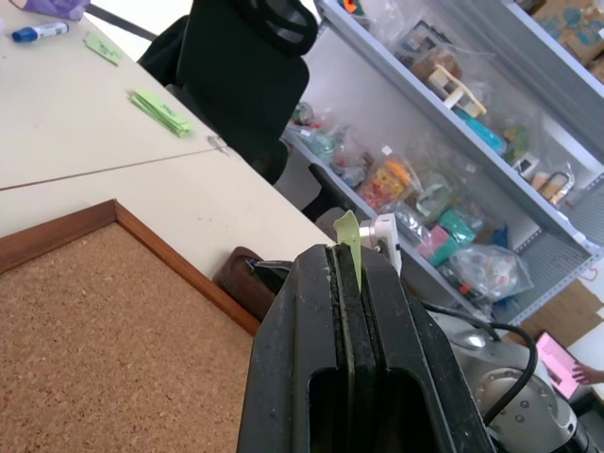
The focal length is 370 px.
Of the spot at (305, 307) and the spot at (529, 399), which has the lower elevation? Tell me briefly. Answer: Of the spot at (305, 307) and the spot at (529, 399), the spot at (529, 399) is lower.
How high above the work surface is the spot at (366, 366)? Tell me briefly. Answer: The spot at (366, 366) is 15.7 centimetres above the work surface.
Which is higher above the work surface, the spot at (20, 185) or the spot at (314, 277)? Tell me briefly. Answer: Of the spot at (20, 185) and the spot at (314, 277), the spot at (314, 277) is higher.
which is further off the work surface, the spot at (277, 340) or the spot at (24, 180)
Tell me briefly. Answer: The one that's higher is the spot at (277, 340).
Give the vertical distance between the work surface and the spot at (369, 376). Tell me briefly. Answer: Relative to the work surface, the height of the spot at (369, 376) is 15.6 centimetres.
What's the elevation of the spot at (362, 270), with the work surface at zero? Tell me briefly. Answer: Measured up from the work surface, the spot at (362, 270) is at 16.1 centimetres.
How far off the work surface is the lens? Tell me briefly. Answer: The camera is 18.2 centimetres above the work surface.
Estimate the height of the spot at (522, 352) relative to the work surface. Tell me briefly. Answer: Relative to the work surface, the height of the spot at (522, 352) is 14.7 centimetres.
